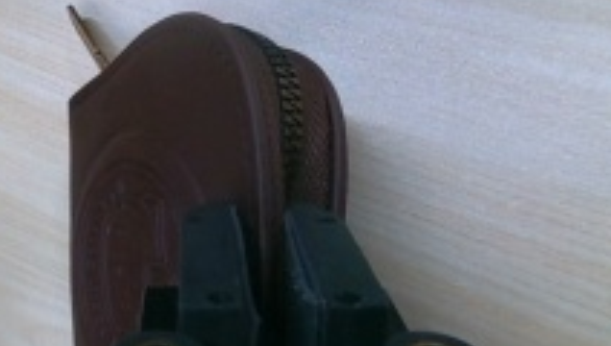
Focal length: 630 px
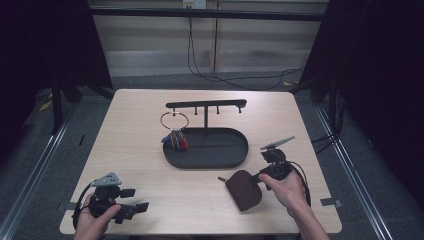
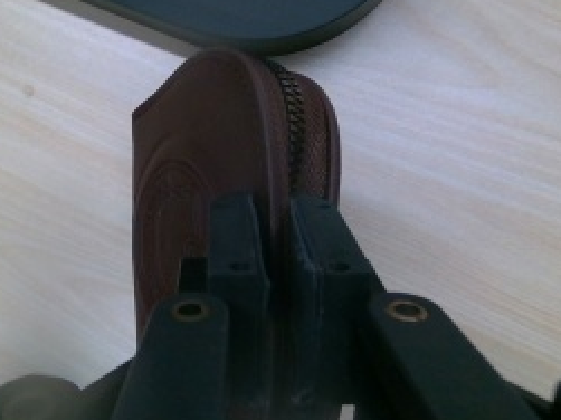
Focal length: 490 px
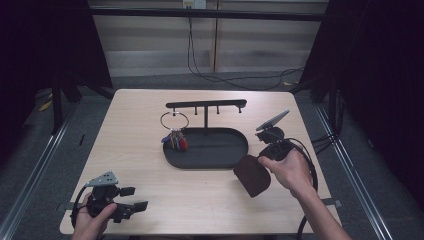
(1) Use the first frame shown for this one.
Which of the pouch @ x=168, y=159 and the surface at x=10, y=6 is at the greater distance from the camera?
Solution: surface at x=10, y=6
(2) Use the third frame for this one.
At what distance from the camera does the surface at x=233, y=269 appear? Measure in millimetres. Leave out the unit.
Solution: 81
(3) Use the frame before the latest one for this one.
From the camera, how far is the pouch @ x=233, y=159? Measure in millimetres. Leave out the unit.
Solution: 130
